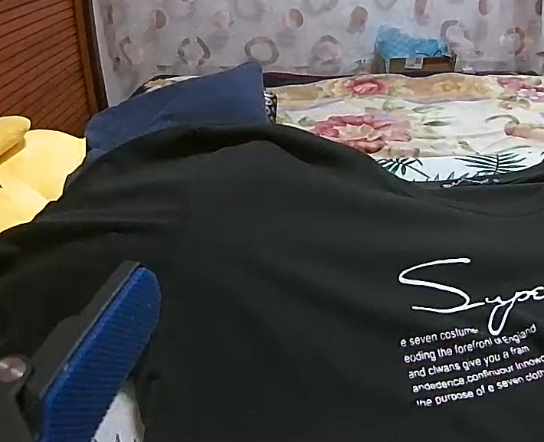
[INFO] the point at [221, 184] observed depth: 0.313 m
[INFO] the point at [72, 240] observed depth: 0.281 m
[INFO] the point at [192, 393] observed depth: 0.243 m
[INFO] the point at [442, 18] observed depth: 1.948 m
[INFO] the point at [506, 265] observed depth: 0.318 m
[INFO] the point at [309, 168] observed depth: 0.358 m
